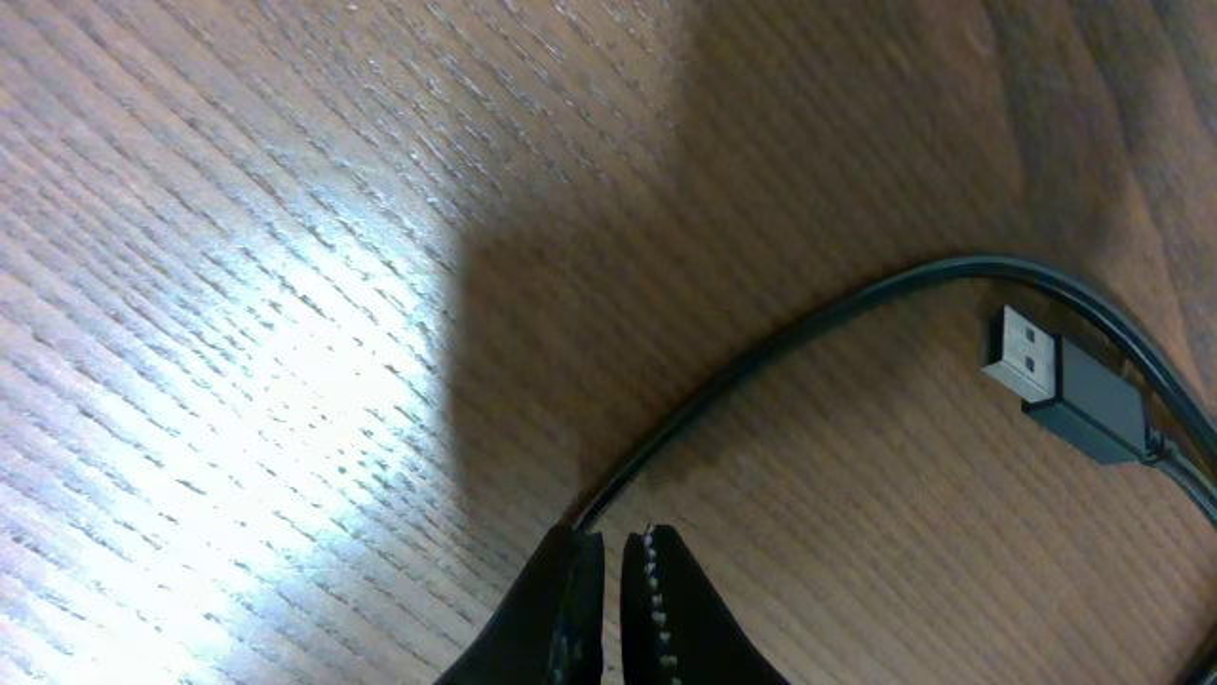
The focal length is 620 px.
how far between the USB plug at pixel x=1044, y=362 and the table at pixel x=231, y=229
A. 59 centimeters B. 36 centimeters C. 22 centimeters D. 13 centimeters
=> D. 13 centimeters
If I'm looking through this camera, how far away is the USB plug at pixel x=1044, y=362?
A. 10 centimeters B. 5 centimeters
=> A. 10 centimeters
